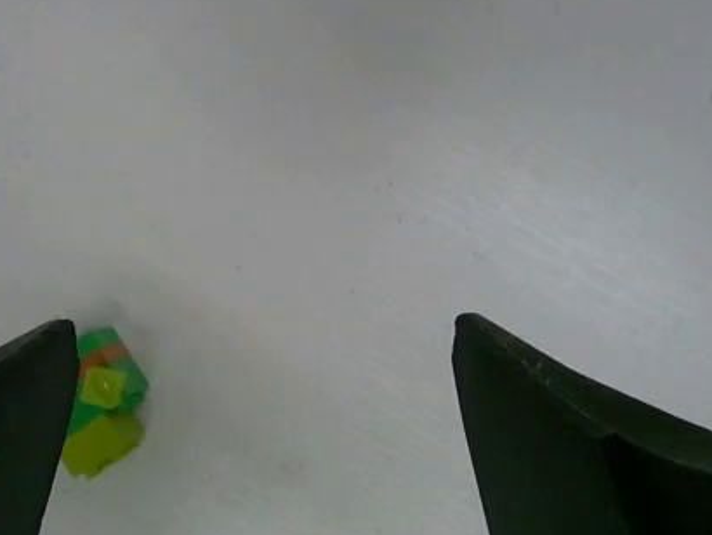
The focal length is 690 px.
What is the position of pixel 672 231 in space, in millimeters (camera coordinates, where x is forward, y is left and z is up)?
(352, -155, 18)

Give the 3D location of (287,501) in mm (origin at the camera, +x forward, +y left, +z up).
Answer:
(357, 36, -121)

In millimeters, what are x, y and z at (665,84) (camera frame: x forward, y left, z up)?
(353, -154, 92)

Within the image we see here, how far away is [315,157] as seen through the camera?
0.358 meters

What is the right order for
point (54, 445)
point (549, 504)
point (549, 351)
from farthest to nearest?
point (549, 351), point (54, 445), point (549, 504)

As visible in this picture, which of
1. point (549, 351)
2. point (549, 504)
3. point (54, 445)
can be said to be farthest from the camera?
point (549, 351)

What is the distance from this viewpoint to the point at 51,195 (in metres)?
0.363

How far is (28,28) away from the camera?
364 millimetres

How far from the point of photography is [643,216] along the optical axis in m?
0.353

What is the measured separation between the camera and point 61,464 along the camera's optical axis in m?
0.361

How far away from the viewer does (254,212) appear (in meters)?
0.359

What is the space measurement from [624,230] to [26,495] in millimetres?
309

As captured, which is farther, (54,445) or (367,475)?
(367,475)

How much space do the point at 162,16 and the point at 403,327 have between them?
0.695 ft

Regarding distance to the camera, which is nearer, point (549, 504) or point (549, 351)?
point (549, 504)

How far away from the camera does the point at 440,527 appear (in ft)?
1.163

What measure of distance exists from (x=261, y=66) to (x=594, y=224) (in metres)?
0.189

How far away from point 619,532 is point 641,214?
30.1 centimetres

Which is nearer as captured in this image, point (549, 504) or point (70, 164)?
point (549, 504)

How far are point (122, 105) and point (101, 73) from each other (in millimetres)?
22

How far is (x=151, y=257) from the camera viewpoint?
1.184 ft

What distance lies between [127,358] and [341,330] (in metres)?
0.113

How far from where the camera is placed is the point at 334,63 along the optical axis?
358mm
